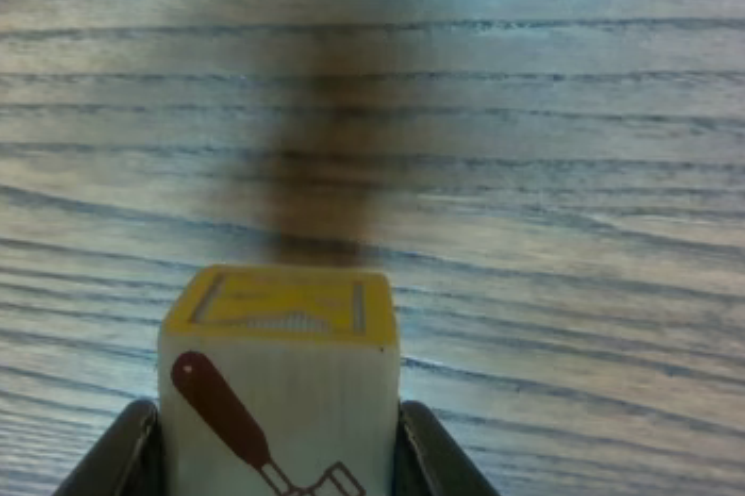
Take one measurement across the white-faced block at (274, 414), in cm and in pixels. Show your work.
Actual size ≈ 2.9 cm
Opposite edges: (162, 410), (396, 419)
Apparent size = √((396 − 162)² + (419 − 410)²) = 234 px
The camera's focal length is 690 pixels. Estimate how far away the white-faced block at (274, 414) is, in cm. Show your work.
Depth = focal length × actual size ÷ apparent size = 690 × 2.9 ÷ 234 = 8.6 cm
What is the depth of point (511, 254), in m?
0.134
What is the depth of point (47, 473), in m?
0.157
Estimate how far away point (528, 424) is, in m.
0.141
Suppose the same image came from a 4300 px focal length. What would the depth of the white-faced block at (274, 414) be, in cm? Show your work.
Depth = focal length × actual size ÷ apparent size = 4300 × 2.9 ÷ 234 = 53.3 cm
